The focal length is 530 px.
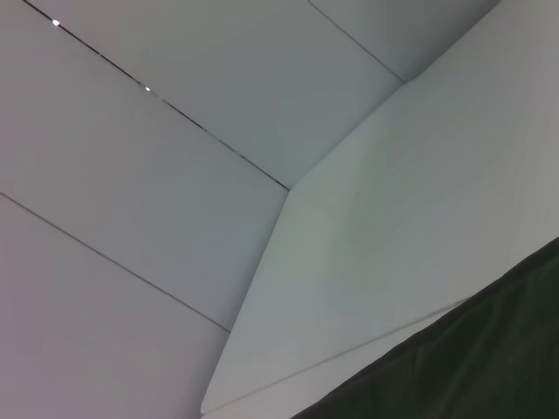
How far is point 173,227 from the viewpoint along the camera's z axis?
1092mm

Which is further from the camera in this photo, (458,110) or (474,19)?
(474,19)

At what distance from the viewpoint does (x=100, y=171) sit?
1053 mm

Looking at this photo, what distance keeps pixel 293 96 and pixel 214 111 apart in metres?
0.185

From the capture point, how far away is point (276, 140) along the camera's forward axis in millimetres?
1192

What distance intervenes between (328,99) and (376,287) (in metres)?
0.556

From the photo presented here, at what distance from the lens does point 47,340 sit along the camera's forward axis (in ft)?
2.906

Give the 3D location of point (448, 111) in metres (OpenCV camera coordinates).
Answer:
(0.236, -0.144, 0.765)

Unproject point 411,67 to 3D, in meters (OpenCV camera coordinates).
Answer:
(0.237, -0.268, 0.989)

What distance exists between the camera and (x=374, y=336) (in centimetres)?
56.8

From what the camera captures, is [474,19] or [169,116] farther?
[169,116]

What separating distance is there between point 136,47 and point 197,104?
0.546 ft

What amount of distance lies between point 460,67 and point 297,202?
474 mm

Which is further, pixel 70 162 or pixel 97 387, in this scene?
pixel 70 162

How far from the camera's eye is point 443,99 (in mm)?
810

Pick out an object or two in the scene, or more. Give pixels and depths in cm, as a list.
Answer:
- shirt (472, 367): 41.4 cm

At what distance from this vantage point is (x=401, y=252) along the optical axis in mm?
629

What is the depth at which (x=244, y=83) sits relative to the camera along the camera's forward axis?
1.097 m
